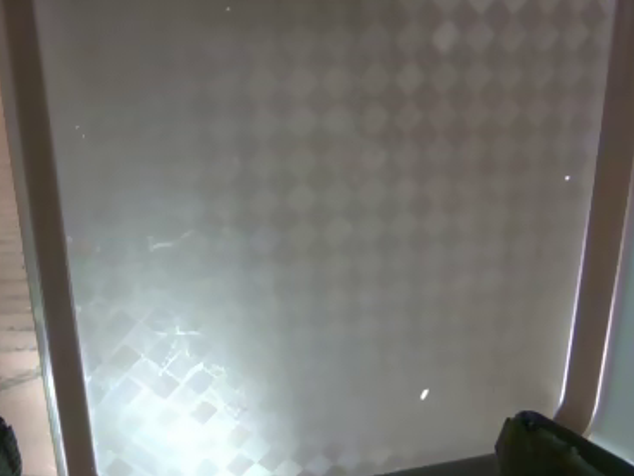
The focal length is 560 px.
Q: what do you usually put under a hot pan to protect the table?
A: A trivet
Q: how much further does the gripper need to advance to be level with the brown tray at (321, 194)
A: Something like 179 mm.
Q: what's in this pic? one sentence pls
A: A close view down onto a shiny, greyish-brown tray-like surface with a faint diamond pattern, raised edges and a bright glare at the lower left.
Q: How far left/right must the TCP travel to sit in line with the brown tray at (321, 194)?
A: Should be 32 mm to the right.
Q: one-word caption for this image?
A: Tray
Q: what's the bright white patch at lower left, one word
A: Glare
